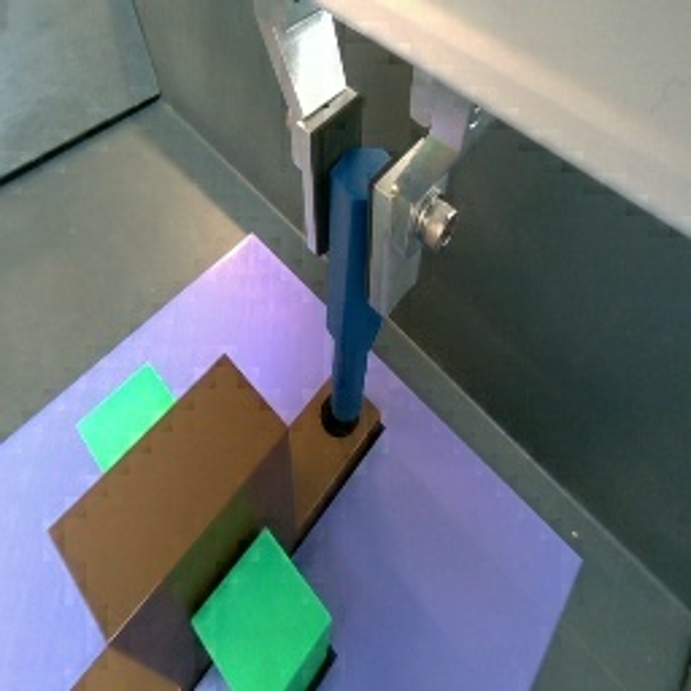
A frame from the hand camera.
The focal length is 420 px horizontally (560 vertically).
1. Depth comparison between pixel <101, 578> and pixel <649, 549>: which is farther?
pixel <649, 549>
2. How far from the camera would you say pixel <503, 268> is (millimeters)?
~251 millimeters
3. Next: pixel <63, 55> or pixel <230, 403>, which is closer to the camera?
pixel <230, 403>
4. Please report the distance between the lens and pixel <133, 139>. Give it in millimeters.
~400 millimeters
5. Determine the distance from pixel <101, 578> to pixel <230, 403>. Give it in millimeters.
~47 millimeters
